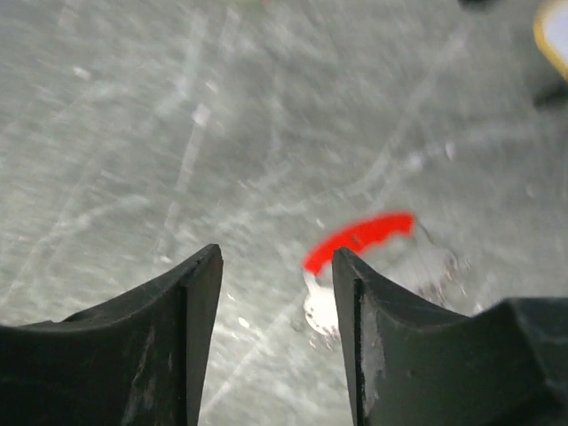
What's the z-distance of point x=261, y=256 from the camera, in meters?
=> 0.36 meters.
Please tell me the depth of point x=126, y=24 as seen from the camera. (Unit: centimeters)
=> Its depth is about 42 centimeters.
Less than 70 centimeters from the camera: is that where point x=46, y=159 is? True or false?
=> True
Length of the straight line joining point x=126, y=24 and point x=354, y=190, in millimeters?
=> approx 341 millimeters
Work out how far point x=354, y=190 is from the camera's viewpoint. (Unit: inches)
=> Looks like 14 inches.
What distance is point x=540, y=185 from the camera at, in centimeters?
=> Approximately 31 centimeters.
